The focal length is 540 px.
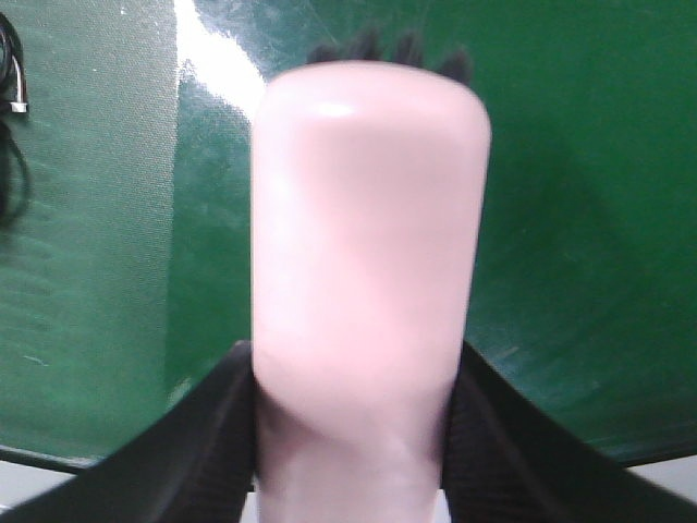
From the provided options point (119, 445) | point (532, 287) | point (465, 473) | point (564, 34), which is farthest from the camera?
point (119, 445)

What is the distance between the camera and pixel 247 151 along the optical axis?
250mm

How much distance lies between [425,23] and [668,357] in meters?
0.186

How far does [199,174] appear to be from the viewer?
25.4 centimetres

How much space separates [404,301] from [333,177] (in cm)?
2.6

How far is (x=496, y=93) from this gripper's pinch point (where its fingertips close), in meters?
0.161

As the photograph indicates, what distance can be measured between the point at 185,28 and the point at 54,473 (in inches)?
9.05

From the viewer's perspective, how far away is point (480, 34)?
230mm

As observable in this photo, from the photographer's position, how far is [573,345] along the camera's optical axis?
0.254 m

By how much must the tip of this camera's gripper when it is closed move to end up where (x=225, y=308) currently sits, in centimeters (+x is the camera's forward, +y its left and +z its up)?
(14.7, 6.0, -0.3)

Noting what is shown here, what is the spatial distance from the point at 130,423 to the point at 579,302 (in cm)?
23.4

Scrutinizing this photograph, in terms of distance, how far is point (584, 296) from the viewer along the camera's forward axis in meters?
0.248

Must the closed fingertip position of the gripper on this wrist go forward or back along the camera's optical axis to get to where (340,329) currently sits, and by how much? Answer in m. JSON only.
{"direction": "back", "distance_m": 0.022}

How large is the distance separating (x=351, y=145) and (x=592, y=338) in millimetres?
208

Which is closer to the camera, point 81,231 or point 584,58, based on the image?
point 584,58

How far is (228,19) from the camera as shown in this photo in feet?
0.781

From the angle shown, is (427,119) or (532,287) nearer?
(427,119)

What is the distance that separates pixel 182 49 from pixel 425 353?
0.651 feet

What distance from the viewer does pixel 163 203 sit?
0.850 ft

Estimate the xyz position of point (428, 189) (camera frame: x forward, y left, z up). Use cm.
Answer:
(9.1, -1.4, 0.9)

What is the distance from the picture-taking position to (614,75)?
0.227m

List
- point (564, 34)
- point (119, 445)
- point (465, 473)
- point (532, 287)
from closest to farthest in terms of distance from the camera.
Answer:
point (465, 473) < point (564, 34) < point (532, 287) < point (119, 445)

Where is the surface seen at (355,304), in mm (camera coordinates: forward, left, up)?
(97, -1, -11)

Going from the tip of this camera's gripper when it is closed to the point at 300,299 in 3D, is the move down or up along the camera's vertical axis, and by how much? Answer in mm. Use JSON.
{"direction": "up", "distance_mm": 20}

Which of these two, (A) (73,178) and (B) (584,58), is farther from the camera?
(A) (73,178)

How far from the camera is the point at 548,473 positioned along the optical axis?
0.076 meters

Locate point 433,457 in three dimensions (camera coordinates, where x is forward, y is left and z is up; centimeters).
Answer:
(7.3, -1.2, -2.9)
